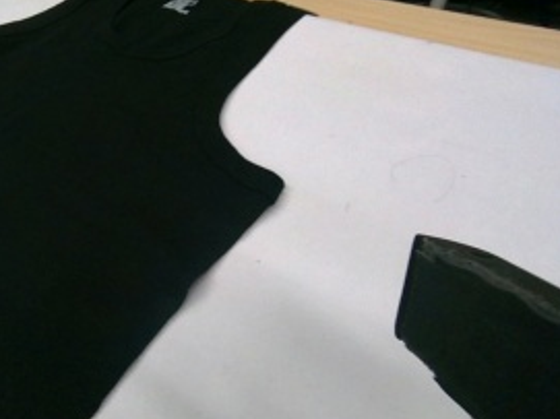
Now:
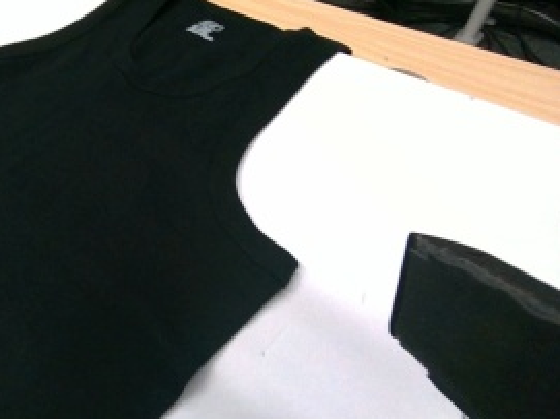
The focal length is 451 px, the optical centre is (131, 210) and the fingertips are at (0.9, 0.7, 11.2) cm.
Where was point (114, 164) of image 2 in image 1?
[104, 117]
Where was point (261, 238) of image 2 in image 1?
[249, 165]
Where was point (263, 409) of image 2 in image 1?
[264, 306]
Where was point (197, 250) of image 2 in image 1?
[189, 180]
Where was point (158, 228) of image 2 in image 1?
[150, 165]
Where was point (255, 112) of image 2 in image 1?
[232, 67]
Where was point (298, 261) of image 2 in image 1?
[285, 182]
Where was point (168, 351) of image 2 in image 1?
[169, 264]
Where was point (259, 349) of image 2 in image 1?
[255, 257]
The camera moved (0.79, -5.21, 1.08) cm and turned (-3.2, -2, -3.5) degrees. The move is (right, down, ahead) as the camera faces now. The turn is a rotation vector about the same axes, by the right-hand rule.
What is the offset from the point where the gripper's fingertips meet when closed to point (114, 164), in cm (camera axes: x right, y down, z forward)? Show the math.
Same point in image 1: (104, 117)
Lens distortion: small
Without the rotation = (104, 117) rotated by (3.2, 2, 3.5) degrees = (126, 90)
Disparity in y = 90 - 164 = -74 px
Pixels from centre = 90 - 210 = -120 px
Depth = (focal length × move down - pixels from centre × move ahead) / disparity = (451 × (-5.21) - (-120) × 1.08) / (-74) = (-2349.71 - (-129.6)) / (-74) = -2220.11 / (-74) = 30.0 cm
Right of the camera = (x - centre x) × depth / focal length = (114 - 131) × 30.0 / 451 = -1.1 cm
Down from the camera = (y - centre y) × depth / focal length = (164 - 210) × 30.0 / 451 = -3.1 cm
From the fingertips = (right, down, depth) - fingertips = (-1.1, -3.1, 30.0) - (0.9, 0.7, 11.2) = (-2.0, -3.8, 18.8) cm
Between the fingers? no
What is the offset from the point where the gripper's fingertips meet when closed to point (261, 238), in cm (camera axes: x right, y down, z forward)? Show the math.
Same point in image 1: (249, 165)
Lens distortion: small
Without the rotation = (249, 165) rotated by (3.2, 2, 3.5) degrees = (270, 147)
Disparity in y = 147 - 238 = -91 px
Pixels from centre = 147 - 210 = -63 px
Depth = (focal length × move down - pixels from centre × move ahead) / disparity = (451 × (-5.21) - (-63) × 1.08) / (-91) = (-2349.71 - (-68.04)) / (-91) = -2281.67 / (-91) = 25.1 cm
Right of the camera = (x - centre x) × depth / focal length = (261 - 131) × 25.1 / 451 = 7.2 cm
Down from the camera = (y - centre y) × depth / focal length = (238 - 210) × 25.1 / 451 = 1.6 cm
From the fingertips = (right, down, depth) - fingertips = (7.2, 1.6, 25.1) - (0.9, 0.7, 11.2) = (6.3, 0.9, 13.9) cm
Between the fingers? no
